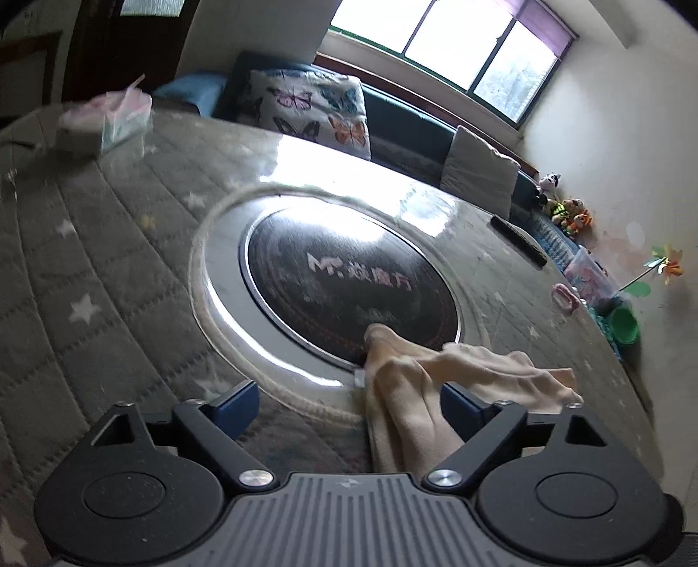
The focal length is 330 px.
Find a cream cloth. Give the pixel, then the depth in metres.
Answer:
(406, 393), 0.207 metres

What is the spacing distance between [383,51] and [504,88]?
3.971 ft

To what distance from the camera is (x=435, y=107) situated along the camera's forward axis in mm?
2033

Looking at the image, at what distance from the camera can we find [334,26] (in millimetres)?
1775

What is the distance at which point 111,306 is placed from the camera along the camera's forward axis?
0.564 ft

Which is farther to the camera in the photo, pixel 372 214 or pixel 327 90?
pixel 327 90

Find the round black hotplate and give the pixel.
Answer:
(349, 279)

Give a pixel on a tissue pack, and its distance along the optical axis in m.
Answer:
(118,118), 0.256 m

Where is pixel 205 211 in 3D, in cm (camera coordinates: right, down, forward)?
(-13.8, -9.0, 27.9)

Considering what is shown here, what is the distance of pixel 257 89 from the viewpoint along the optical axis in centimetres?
121.5

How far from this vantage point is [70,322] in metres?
0.149

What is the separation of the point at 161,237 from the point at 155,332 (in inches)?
3.84

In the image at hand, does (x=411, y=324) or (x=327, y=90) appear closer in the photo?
(x=411, y=324)

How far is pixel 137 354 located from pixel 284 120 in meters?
1.369

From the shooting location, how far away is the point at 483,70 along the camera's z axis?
2103 mm

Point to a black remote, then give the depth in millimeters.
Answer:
(519, 240), 646 millimeters

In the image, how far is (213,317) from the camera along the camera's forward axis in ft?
0.685

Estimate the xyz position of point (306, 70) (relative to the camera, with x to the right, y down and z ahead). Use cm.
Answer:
(-23.3, -124.4, 138.3)

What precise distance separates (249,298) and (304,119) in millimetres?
1335

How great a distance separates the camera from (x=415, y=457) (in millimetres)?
175

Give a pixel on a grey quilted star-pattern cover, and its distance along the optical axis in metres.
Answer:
[87,262], 0.182 metres

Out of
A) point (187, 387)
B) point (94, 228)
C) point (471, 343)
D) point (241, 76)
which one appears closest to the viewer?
point (187, 387)
